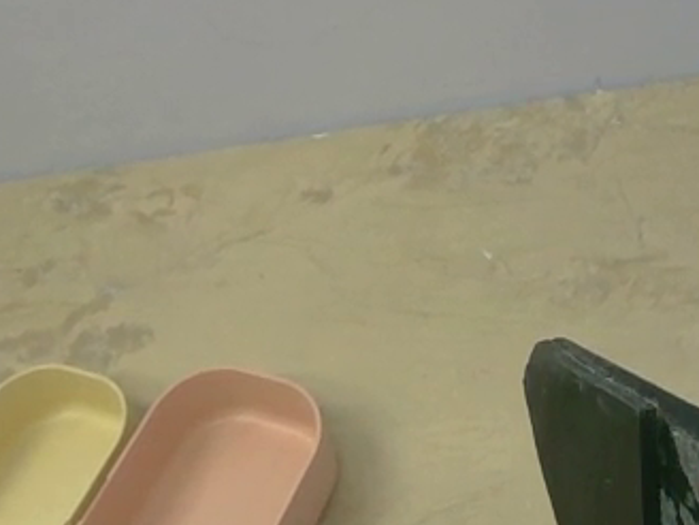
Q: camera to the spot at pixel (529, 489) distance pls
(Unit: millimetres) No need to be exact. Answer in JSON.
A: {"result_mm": 465}
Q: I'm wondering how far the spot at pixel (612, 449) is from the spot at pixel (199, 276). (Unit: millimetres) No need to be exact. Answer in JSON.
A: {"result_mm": 524}
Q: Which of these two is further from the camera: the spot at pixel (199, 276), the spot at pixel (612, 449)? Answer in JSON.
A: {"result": "spot at pixel (199, 276)"}
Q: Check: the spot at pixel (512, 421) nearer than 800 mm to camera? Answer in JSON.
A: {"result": true}
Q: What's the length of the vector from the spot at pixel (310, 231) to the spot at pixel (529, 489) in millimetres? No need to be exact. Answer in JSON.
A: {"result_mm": 238}
